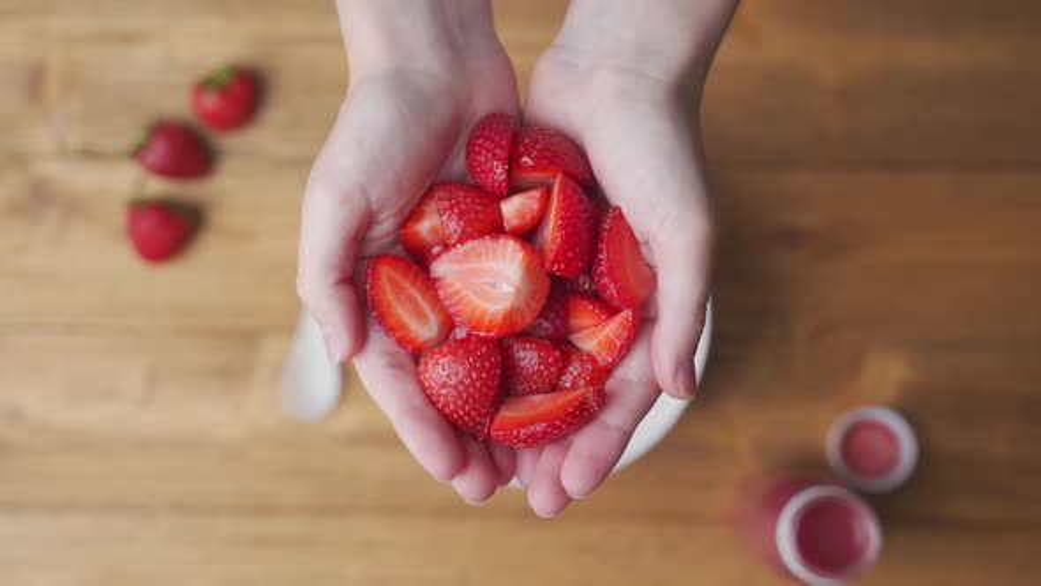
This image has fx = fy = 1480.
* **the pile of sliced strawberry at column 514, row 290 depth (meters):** 0.51
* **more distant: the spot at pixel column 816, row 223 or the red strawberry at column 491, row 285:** spot at pixel column 816, row 223
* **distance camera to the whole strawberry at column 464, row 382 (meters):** 0.50
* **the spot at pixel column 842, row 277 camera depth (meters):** 0.64
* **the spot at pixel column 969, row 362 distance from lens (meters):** 0.63
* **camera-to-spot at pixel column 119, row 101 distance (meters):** 0.67
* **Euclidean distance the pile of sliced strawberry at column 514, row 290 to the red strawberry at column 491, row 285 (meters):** 0.01
